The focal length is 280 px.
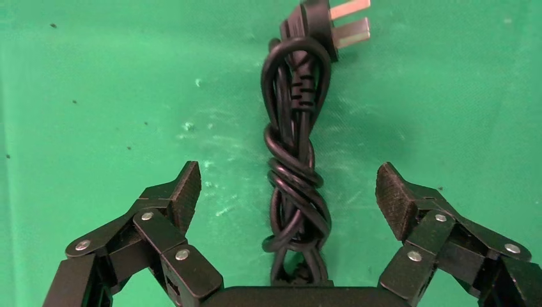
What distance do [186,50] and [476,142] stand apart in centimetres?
19.5

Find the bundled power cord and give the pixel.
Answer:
[296,160]

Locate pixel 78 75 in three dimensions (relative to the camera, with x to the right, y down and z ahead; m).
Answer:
(-0.133, -0.056, 0.189)

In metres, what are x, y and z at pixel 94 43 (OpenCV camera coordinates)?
(-0.118, -0.076, 0.183)

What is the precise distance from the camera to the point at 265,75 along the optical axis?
14.8cm

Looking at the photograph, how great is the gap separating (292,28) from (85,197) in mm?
192

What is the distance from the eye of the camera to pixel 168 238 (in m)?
0.094

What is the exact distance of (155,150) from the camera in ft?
0.641

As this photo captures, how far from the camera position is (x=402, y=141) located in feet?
0.589

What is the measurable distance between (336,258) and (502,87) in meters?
0.152

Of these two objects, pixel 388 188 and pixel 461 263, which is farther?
pixel 388 188

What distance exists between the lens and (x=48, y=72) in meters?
0.190

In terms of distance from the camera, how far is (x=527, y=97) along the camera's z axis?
0.168 metres

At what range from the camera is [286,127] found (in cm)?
15.6

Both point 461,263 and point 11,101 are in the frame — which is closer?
point 461,263

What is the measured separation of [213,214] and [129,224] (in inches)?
3.78

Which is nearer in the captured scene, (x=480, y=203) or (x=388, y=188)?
(x=388, y=188)

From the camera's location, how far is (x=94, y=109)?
0.193 metres
